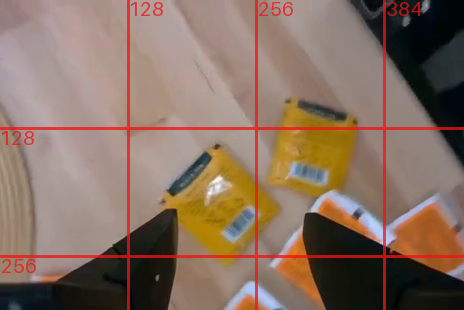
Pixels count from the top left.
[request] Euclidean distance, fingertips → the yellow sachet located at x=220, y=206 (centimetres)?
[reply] About 12.6 cm
